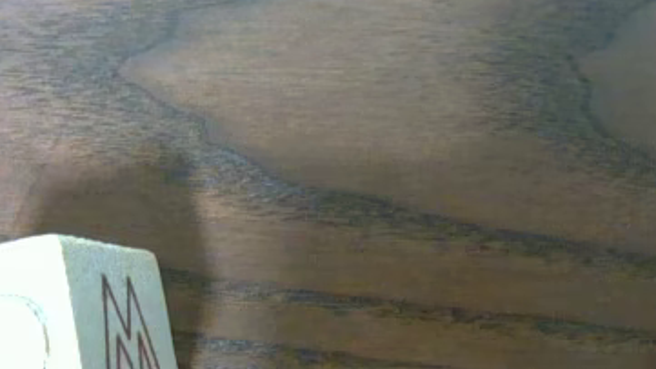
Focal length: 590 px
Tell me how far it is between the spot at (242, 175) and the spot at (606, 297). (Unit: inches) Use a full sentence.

The segment joining the spot at (242, 175) and the spot at (606, 297) has a length of 2.9 inches.

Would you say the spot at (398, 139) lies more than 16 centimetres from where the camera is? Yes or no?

No

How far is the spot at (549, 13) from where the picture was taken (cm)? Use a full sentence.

From the viewpoint of this photo, the spot at (549, 13) is 11.5 centimetres away.

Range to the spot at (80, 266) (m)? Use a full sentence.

The spot at (80, 266) lies at roughly 0.092 metres from the camera.

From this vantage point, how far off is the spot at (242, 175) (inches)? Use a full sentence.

Measured from the camera, the spot at (242, 175) is 4.7 inches away.

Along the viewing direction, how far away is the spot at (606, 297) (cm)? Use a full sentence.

The z-distance from the camera to the spot at (606, 297) is 10.2 centimetres.

